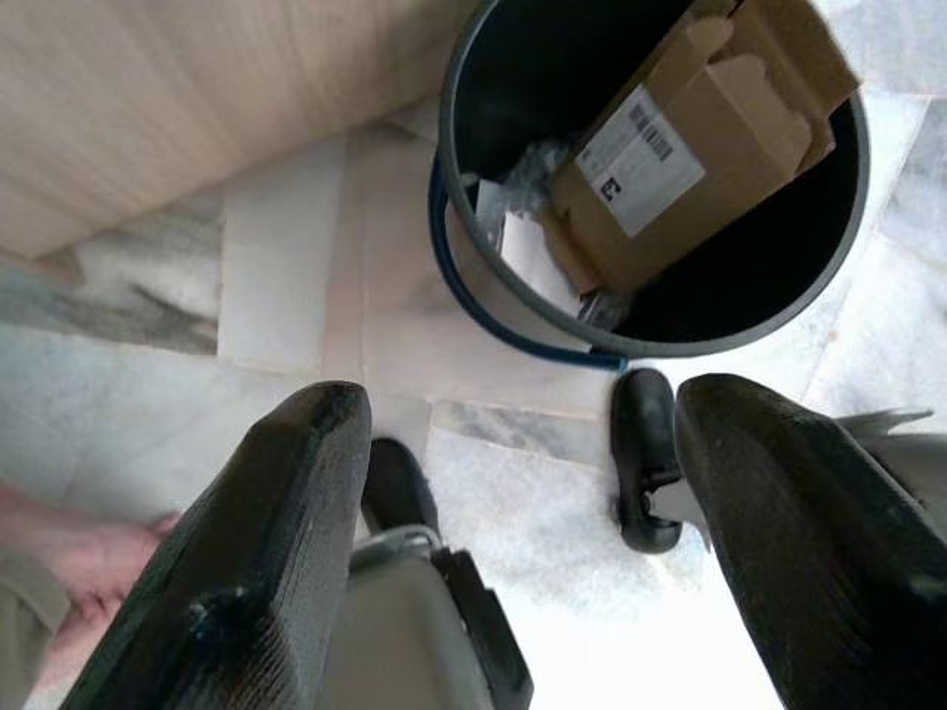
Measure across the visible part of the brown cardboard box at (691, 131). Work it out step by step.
Actual size ≈ 26.3 cm
Edges: (561, 223), (829, 34)
Size in the image = √((829 − 561)² + (223 − 34)²) = 328 px
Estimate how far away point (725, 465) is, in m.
0.086
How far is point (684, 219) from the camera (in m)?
0.488
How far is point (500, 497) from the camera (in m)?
0.630
